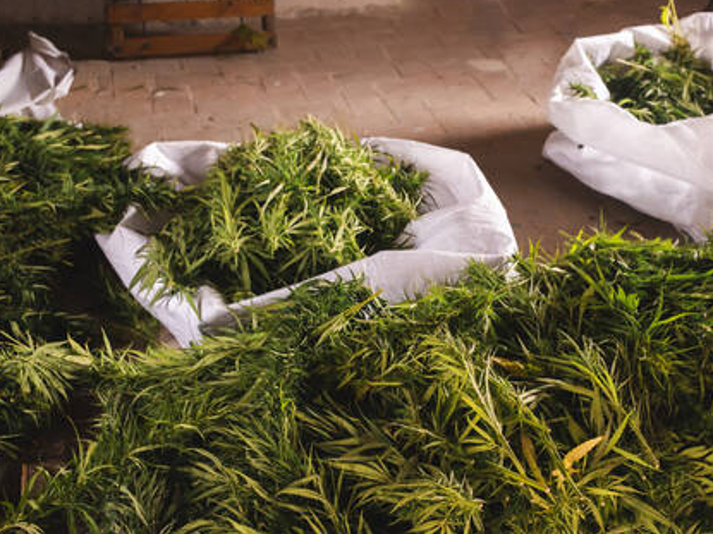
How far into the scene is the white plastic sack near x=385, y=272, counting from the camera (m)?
I'd estimate 1.62 metres.
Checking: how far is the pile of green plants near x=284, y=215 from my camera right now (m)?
The depth is 1.64 metres.
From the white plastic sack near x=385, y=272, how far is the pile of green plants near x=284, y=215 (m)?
I get 0.18 metres.
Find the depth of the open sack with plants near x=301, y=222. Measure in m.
It's 1.63 metres away.
